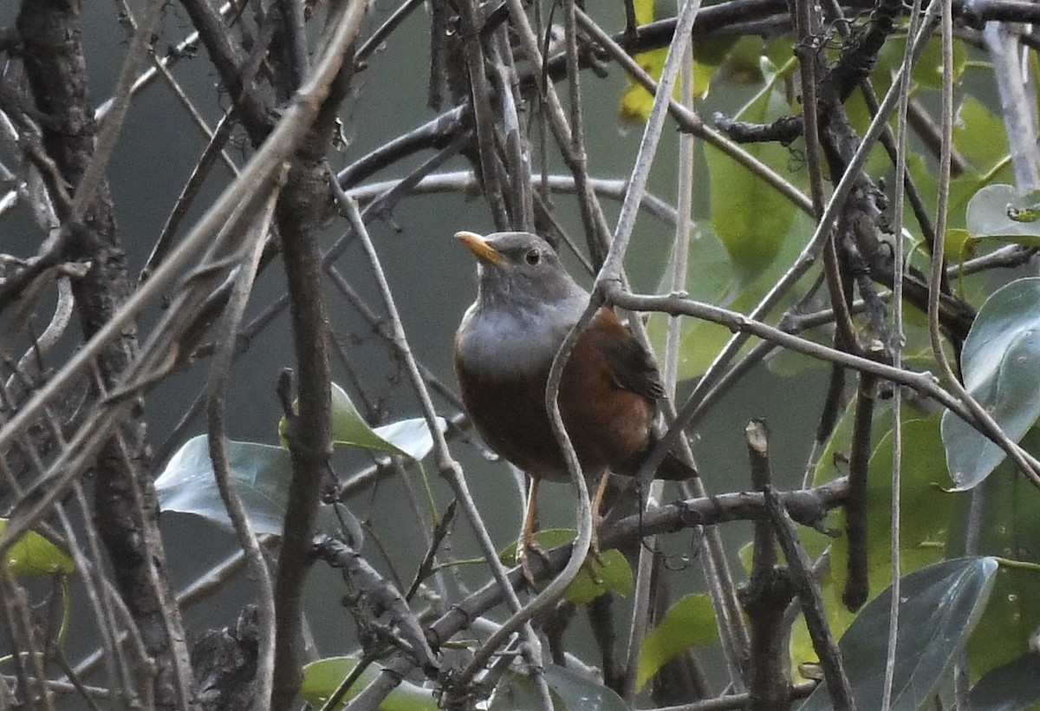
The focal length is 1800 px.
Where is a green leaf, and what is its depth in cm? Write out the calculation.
Position in the image: (913, 518)
Opposite edges: (796, 663), (936, 415)
Size in pixels = sqrt((936 - 796)**2 + (663 - 415)**2) = 285 px
True size ~ 11.5 cm
Distance from the camera = focal length * true size / size in pixels = 1800 * 11.5 / 285 = 72.6 cm
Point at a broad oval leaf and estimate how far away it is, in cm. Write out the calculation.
Position in the image: (250, 486)
Opposite edges: (163, 470), (357, 519)
Size in pixels = sqrt((357 - 163)**2 + (519 - 470)**2) = 200 px
True size ~ 7.9 cm
Distance from the camera = focal length * true size / size in pixels = 1800 * 7.9 / 200 = 71.1 cm
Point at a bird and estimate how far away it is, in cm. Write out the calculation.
Position in the image: (525, 362)
Opposite edges: (478, 234), (597, 515)
Size in pixels = sqrt((597 - 478)**2 + (515 - 234)**2) = 305 px
True size ~ 14.3 cm
Distance from the camera = focal length * true size / size in pixels = 1800 * 14.3 / 305 = 84.4 cm
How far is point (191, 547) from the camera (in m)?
1.077
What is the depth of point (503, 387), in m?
0.835
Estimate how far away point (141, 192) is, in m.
1.011
